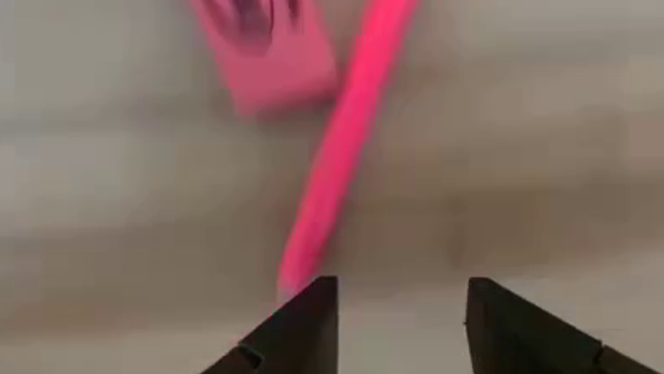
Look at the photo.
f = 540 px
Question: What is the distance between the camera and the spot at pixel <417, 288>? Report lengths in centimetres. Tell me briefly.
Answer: 12.1 cm.

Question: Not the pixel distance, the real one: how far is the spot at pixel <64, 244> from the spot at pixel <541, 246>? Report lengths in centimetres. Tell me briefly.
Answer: About 10.5 cm, straight-line.

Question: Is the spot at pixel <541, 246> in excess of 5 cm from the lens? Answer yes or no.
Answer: Yes.

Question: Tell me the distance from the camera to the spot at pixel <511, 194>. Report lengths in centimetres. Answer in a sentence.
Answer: It's 11.2 cm away.

